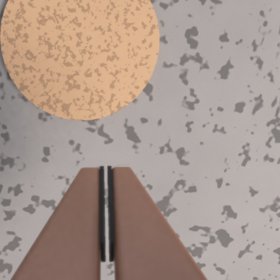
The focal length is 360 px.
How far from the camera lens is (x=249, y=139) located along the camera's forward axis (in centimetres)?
23.0

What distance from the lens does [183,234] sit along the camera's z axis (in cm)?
23.8

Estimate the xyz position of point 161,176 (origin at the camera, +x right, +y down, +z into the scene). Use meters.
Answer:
(0.013, 0.022, 0.225)

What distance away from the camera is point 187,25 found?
0.205 metres

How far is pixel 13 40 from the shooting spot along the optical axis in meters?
0.186

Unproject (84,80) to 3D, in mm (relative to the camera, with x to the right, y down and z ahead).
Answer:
(-31, -33, 198)

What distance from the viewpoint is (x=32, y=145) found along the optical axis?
0.674 ft

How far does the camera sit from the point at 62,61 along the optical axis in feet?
0.634

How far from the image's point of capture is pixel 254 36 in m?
0.214

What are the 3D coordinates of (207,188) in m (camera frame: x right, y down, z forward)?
(0.042, 0.031, 0.233)

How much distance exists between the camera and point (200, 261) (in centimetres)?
24.5

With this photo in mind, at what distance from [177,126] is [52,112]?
7.4 centimetres

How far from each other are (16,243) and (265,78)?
180 millimetres

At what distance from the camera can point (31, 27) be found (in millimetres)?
186

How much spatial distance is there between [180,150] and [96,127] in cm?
5.3
